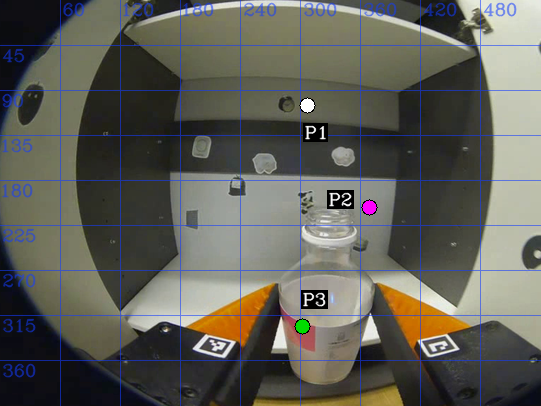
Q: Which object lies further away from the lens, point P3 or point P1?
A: Point P1
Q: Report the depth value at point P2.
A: 42.8 cm
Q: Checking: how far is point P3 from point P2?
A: 37.8 cm
